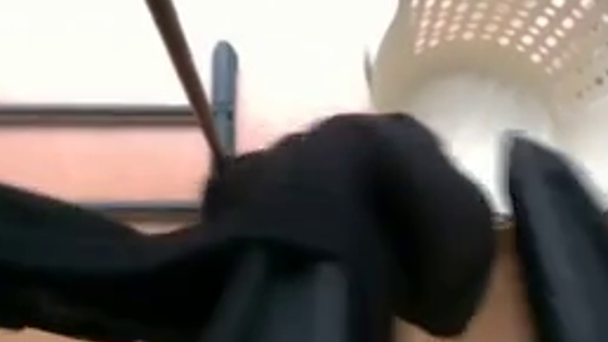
depth at the spot at pixel [126, 86]: 1.33 meters
depth at the spot at pixel [126, 163]: 1.29 meters
depth at the spot at pixel [69, 31]: 1.35 meters
depth at the spot at pixel [102, 36]: 1.35 meters
depth at the spot at pixel [576, 79]: 1.19 meters
depth at the spot at pixel [418, 95]: 1.30 meters
